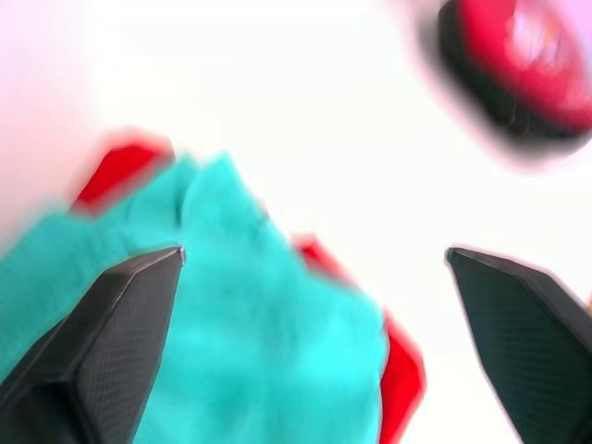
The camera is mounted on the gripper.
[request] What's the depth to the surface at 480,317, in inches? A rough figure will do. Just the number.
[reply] 3
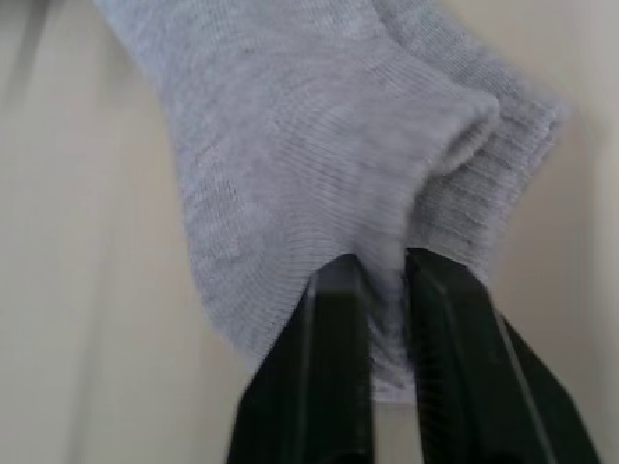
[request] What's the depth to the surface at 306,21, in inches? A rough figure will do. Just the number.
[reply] 6
